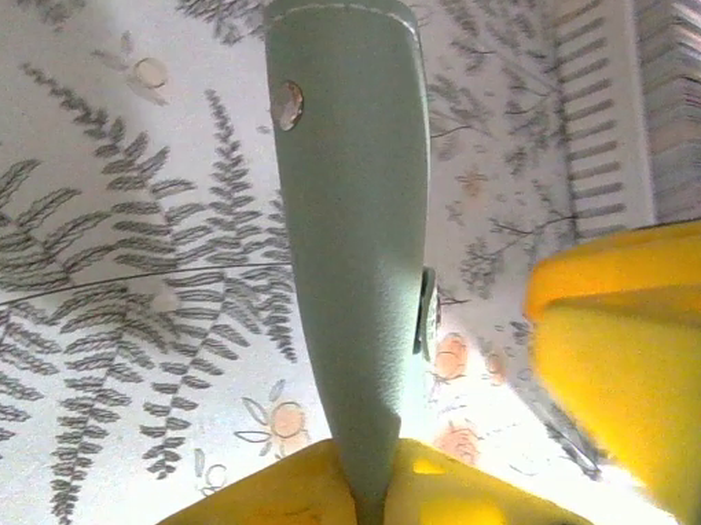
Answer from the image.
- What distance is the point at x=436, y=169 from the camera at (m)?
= 0.203
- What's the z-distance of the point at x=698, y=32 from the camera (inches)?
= 9.5
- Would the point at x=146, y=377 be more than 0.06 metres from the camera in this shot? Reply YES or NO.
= YES.
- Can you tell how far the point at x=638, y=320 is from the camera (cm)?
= 8.6
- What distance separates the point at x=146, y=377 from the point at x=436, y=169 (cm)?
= 12.7
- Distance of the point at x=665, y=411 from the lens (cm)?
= 8.2
